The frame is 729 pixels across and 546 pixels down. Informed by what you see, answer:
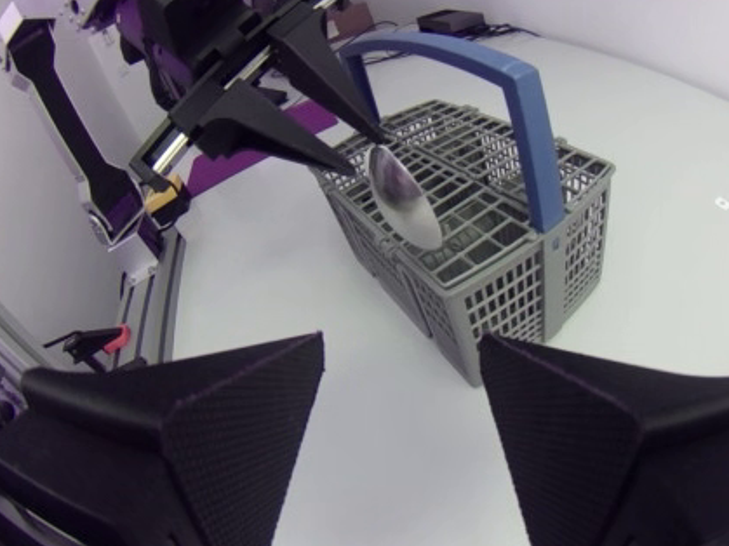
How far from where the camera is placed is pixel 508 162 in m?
0.258

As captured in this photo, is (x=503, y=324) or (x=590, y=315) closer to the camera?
(x=503, y=324)

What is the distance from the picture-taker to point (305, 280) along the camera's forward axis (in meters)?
0.431

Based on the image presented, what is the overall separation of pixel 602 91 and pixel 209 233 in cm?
67.8

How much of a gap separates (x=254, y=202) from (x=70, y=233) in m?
1.567

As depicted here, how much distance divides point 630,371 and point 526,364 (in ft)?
0.090

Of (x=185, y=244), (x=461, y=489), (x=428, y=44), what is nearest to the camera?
(x=428, y=44)

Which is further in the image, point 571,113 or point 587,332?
point 571,113

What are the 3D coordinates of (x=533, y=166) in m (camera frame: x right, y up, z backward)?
(0.080, 0.051, -0.172)

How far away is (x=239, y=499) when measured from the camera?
0.221 feet

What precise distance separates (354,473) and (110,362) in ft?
1.048

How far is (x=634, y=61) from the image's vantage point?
555mm

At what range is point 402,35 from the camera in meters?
0.209

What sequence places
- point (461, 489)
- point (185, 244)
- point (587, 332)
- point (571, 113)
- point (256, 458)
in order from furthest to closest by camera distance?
point (185, 244) > point (571, 113) > point (587, 332) > point (461, 489) > point (256, 458)

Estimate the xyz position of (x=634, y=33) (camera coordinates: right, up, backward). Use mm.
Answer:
(498, 444, -511)

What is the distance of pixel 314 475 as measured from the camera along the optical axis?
272 millimetres

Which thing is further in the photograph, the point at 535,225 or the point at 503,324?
the point at 503,324

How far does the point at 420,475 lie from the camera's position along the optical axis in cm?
24.6

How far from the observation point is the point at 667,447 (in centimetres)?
3.9

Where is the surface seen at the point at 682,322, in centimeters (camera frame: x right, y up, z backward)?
(24.6, -4.6, -23.5)

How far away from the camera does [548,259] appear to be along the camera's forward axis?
211 mm

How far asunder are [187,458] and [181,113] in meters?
0.176

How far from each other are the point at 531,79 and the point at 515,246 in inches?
3.46
